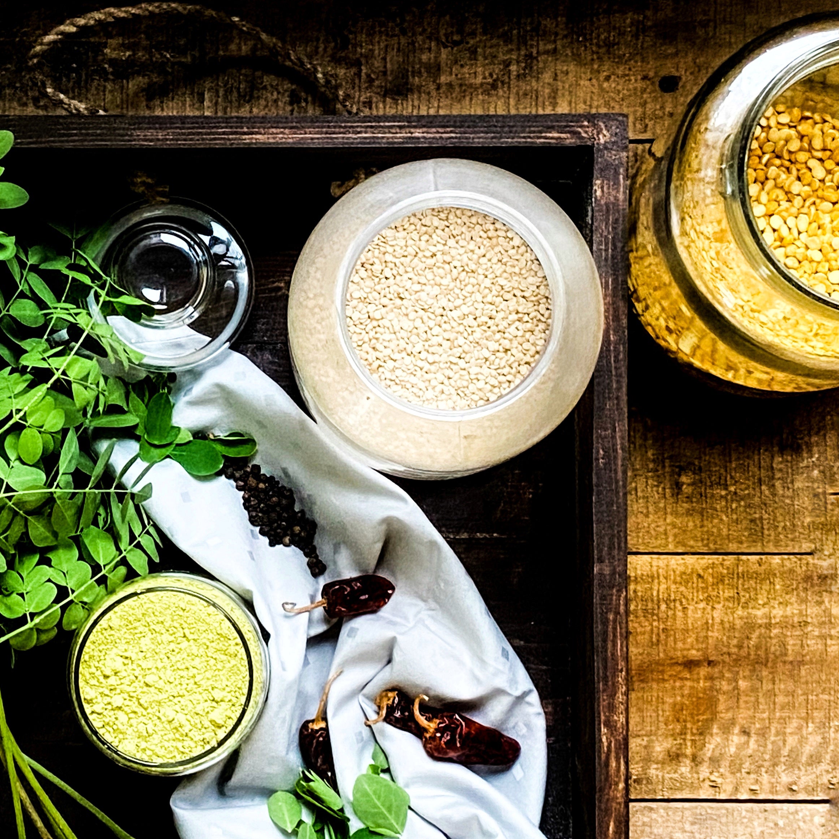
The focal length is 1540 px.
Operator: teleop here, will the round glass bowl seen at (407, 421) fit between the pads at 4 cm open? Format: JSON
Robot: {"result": false}
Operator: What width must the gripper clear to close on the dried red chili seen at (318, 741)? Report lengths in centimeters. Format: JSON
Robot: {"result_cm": 1.2}
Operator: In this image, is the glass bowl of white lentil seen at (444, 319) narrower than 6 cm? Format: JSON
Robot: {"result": false}
